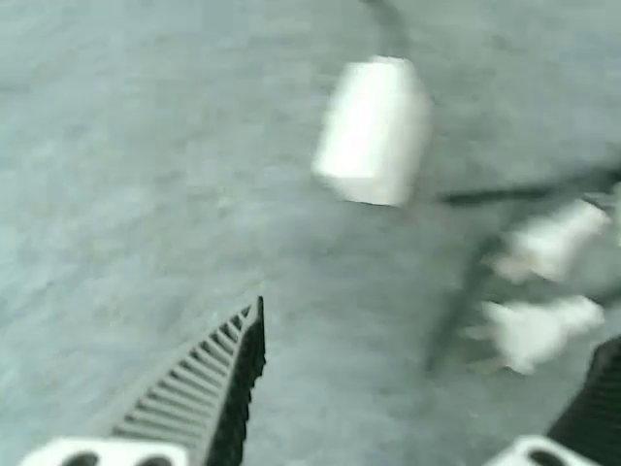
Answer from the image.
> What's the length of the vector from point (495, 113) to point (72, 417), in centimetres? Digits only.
19.8
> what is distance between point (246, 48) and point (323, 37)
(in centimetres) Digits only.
3.1
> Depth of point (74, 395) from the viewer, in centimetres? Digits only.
17.1
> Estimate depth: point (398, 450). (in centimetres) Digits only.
15.9
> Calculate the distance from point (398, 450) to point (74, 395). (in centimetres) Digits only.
12.4
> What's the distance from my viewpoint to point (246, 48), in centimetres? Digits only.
17.9
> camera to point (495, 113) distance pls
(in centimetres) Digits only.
16.6
